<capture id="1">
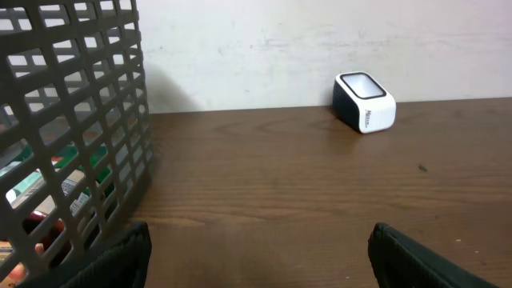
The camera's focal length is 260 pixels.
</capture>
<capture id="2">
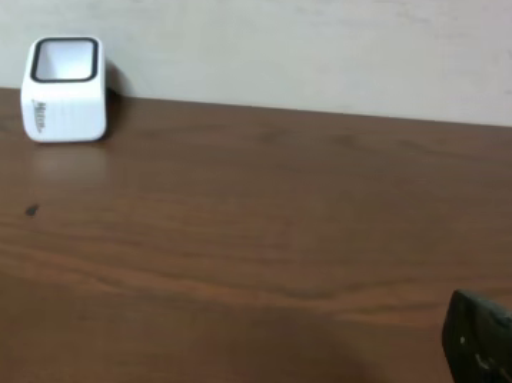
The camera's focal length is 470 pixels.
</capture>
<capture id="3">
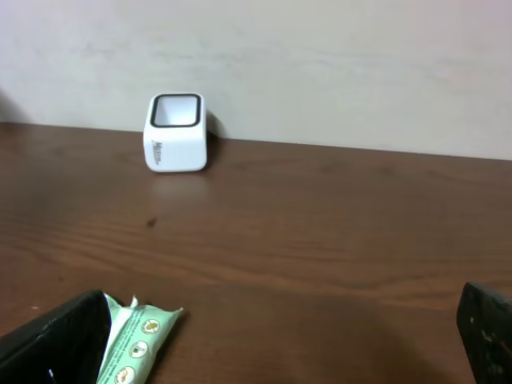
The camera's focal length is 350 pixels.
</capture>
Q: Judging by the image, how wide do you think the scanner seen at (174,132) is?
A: 86 millimeters.
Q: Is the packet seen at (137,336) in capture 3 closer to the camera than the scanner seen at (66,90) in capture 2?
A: Yes.
